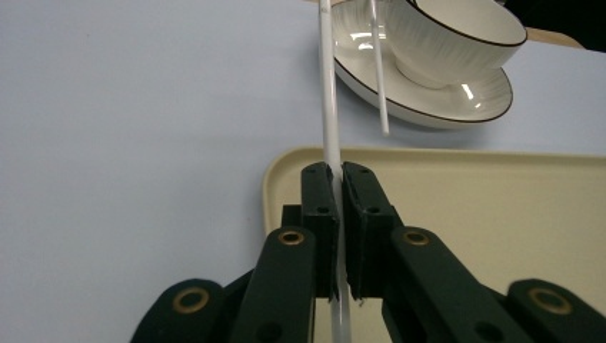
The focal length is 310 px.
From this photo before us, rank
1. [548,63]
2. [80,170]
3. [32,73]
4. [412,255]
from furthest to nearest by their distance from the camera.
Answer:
[548,63] > [32,73] > [80,170] > [412,255]

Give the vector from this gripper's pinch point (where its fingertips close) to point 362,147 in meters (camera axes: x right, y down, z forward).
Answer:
(0.030, -0.024, 0.097)

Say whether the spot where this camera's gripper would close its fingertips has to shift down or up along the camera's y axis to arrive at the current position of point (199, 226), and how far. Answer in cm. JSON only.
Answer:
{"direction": "down", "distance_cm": 2.2}

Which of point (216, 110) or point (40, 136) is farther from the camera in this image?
point (216, 110)

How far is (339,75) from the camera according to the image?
240 mm

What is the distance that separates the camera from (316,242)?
7.8 cm

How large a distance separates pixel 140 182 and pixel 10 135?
0.077 metres

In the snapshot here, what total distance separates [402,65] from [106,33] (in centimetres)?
24.6

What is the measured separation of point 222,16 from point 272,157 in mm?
175

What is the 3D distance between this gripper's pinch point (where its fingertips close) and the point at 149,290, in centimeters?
9.7

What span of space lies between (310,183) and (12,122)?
0.192 metres

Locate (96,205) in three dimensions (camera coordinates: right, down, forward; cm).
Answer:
(-10.7, 1.7, 16.0)

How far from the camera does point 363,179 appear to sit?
0.094 meters

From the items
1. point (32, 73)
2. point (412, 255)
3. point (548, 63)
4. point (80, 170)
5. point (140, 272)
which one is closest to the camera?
point (412, 255)

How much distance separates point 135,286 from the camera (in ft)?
0.464

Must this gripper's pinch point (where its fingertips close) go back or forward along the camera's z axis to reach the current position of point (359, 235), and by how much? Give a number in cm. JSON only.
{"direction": "back", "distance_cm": 3.6}

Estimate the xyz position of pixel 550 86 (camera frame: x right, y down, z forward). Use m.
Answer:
(0.297, -0.102, 0.369)

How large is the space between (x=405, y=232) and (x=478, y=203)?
7.00 inches

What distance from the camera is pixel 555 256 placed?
20.8 cm

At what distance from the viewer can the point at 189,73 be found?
236 mm

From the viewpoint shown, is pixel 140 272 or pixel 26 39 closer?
pixel 140 272

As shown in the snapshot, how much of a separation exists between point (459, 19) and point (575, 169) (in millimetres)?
171

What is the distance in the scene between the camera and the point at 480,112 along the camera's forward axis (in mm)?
269

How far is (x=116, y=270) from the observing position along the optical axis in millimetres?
143

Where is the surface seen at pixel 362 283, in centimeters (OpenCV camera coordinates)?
(1.5, 2.9, 7.9)

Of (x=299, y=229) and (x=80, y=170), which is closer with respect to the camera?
(x=299, y=229)

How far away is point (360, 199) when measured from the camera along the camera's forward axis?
82 mm
